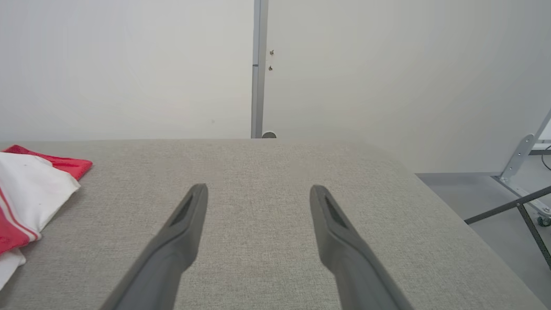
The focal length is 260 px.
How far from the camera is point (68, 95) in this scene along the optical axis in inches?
22.40

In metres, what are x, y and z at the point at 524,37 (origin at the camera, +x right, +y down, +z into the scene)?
(0.702, -0.331, 0.754)

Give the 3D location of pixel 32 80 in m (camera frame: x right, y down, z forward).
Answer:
(-0.553, -0.172, 0.539)

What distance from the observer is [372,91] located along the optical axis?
0.77 m

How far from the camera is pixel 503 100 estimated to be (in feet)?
2.78

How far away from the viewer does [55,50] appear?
52.1 centimetres

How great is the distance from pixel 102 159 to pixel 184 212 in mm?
349

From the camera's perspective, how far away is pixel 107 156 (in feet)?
1.21

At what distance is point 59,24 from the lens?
0.50m

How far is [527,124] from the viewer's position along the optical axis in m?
0.91

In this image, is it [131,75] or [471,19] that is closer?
[131,75]

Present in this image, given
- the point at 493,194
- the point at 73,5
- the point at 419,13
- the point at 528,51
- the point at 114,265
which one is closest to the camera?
the point at 114,265

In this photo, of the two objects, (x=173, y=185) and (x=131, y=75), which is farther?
(x=131, y=75)

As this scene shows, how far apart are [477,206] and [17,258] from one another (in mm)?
1190

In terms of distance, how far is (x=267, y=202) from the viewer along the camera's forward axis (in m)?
0.30

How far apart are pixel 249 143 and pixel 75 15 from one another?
1.495 feet

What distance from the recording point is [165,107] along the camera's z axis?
0.62 meters

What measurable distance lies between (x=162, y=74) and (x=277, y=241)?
0.51m

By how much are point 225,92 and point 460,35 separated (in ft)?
2.13

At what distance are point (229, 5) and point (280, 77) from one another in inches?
8.69

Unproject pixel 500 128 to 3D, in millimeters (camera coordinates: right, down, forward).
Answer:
(755, -90, 898)

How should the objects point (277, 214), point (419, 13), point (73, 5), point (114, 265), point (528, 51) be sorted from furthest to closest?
1. point (528, 51)
2. point (419, 13)
3. point (73, 5)
4. point (277, 214)
5. point (114, 265)

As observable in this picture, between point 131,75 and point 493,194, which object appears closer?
point 131,75
